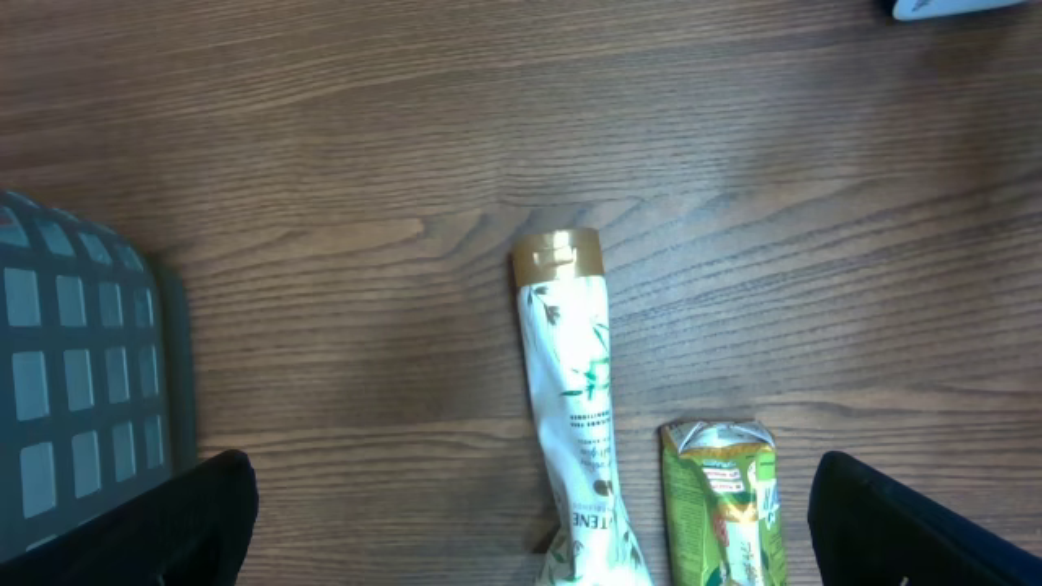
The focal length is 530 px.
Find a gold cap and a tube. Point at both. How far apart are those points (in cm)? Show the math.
Gold cap: pixel (556, 254), depth ≈ 26.8 cm
Tube: pixel (595, 555), depth ≈ 24.8 cm
Offset across the image ≈ 14.4 cm
Depth offset = 26.8 - 24.8 = 2.0 cm
Distance = sqrt(offset across the image^2 + depth offset^2) = sqrt(14.4^2 + 2.0^2) = 14.5 cm
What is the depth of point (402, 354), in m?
0.317
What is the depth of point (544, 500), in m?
0.306
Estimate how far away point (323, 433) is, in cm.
31.8
